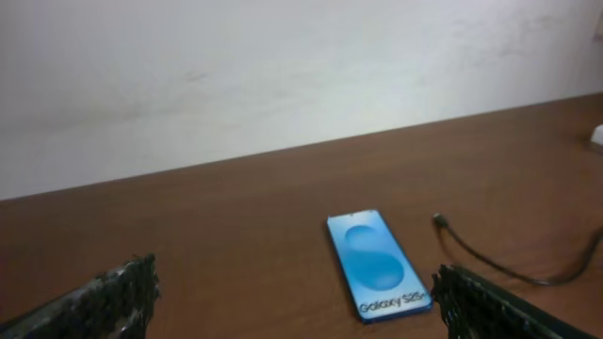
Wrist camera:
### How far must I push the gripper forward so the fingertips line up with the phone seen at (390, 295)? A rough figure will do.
6 in

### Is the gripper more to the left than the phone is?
Yes

